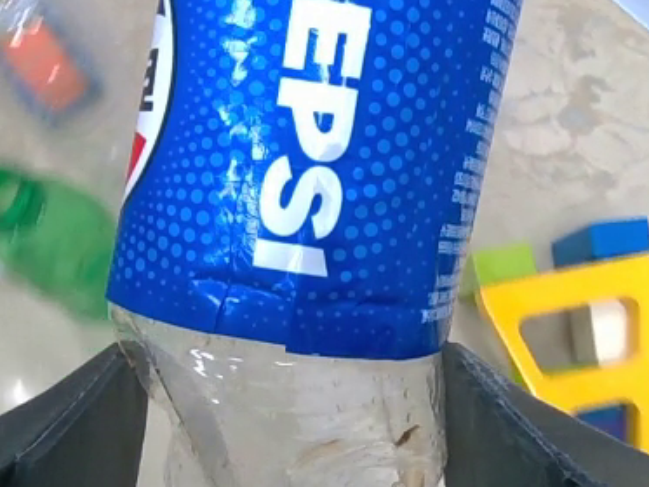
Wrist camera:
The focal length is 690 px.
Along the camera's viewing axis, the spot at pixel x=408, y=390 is 125 mm out.
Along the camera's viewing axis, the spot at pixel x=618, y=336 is 376 mm out.
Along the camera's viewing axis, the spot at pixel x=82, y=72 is 458 mm out.
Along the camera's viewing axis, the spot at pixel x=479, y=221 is 444 mm out.
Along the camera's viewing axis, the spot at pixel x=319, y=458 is 122 mm out.
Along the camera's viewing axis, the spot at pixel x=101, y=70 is 486 mm out.
